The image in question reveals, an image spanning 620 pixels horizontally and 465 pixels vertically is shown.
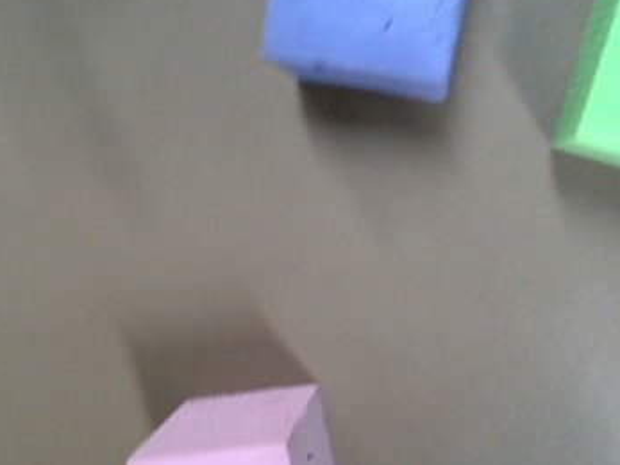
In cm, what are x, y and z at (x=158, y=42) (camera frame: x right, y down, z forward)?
(-6.0, -7.5, 28.7)

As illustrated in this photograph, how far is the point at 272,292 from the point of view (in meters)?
0.290

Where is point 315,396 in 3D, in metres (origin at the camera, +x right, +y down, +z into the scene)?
(0.002, 0.067, 0.282)

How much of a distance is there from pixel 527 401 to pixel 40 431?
0.217 metres

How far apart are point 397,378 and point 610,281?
3.70 inches

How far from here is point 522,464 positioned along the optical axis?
0.909ft

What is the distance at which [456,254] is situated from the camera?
10.76 inches

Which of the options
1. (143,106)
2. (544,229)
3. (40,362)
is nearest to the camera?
(544,229)

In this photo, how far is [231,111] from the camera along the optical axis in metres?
0.285

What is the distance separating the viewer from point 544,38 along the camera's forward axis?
25.9 cm

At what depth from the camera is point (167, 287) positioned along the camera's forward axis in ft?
0.979

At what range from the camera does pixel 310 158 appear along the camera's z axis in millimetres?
281

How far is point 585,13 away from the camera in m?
0.255

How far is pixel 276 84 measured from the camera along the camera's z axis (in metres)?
0.280

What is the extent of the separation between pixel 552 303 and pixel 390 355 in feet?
0.227

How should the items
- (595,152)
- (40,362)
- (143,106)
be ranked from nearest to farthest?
(595,152)
(143,106)
(40,362)

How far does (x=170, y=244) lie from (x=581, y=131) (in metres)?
0.171

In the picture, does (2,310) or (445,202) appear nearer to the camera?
(445,202)

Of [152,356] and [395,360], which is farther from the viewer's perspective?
[152,356]

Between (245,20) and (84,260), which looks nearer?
(245,20)

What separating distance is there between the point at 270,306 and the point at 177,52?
10.8 centimetres

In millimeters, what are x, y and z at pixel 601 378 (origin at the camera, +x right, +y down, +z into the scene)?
(118, 59, 267)

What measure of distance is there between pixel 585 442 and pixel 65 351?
226 mm
